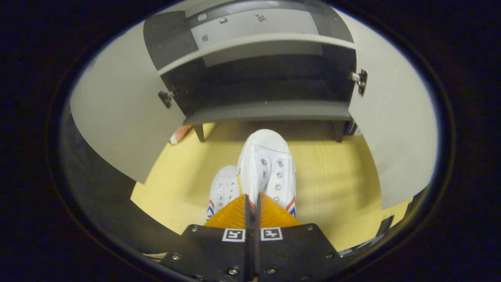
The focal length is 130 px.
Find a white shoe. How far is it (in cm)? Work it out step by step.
Position in the image: (267, 167)
Edge pixels: (239, 173), (295, 173)
Size in pixels = 295 − 239 = 56 px
Actual size ≈ 7.3 cm
Depth = focal length × actual size / size in pixels = 130 × 7.3 / 56 = 16.9 cm
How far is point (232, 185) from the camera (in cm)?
24.8
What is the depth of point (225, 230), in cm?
6.5
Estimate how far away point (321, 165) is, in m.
0.275
